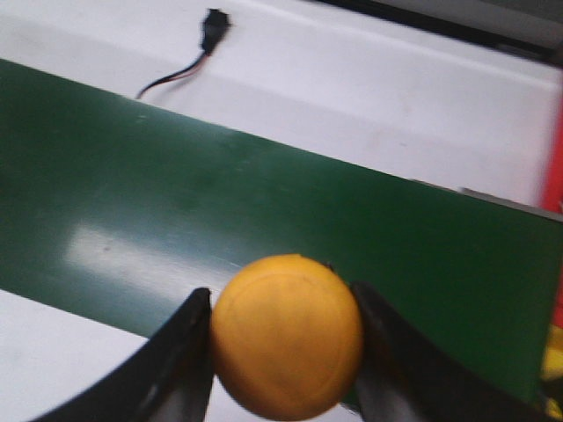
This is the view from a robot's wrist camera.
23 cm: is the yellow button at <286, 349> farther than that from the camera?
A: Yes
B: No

B

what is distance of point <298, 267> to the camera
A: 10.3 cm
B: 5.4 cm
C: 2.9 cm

A

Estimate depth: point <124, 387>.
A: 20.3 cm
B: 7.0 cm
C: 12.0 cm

B

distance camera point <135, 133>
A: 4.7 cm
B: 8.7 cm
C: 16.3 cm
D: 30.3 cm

D

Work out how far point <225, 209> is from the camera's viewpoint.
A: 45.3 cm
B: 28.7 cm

B

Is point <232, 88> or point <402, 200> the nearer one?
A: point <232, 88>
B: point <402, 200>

B

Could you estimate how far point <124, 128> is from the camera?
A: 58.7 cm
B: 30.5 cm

B

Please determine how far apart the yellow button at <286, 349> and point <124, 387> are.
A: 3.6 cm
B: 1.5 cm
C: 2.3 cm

A

